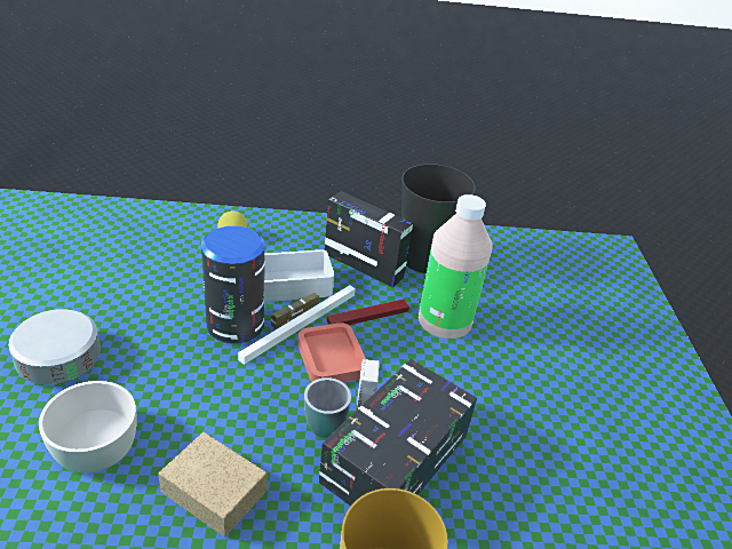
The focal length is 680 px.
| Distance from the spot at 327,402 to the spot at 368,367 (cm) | 5.7 |
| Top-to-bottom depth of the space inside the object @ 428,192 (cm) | 12.0 |
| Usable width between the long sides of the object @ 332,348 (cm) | 5.0 |
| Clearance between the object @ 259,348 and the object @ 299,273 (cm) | 1.0 |
